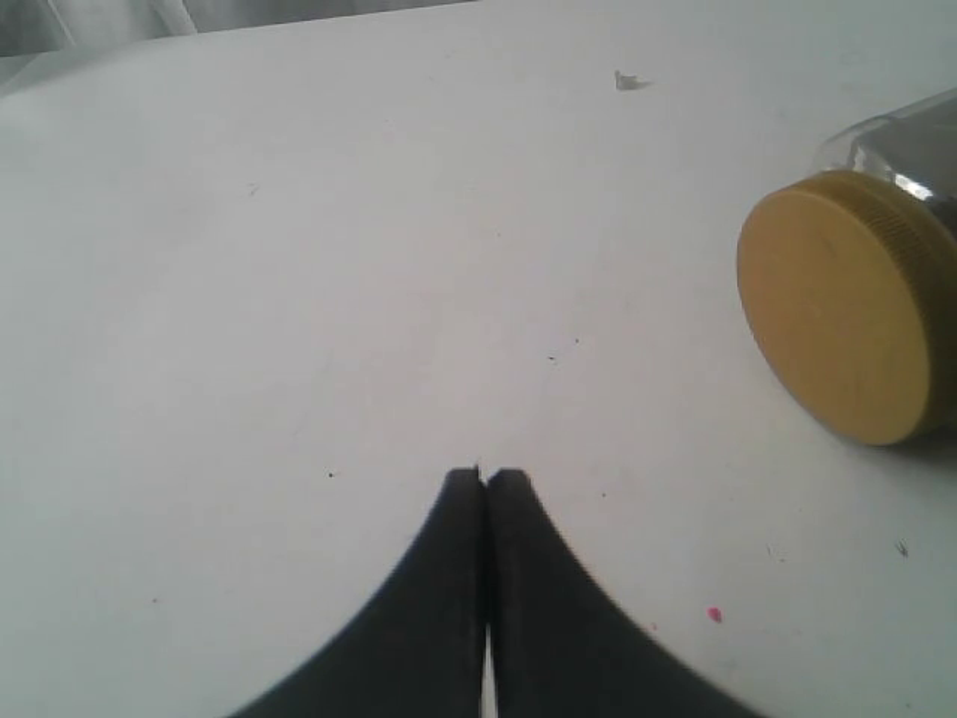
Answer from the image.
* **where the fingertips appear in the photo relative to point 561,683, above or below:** above
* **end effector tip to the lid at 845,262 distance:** 161 mm
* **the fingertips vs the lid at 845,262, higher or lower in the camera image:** lower
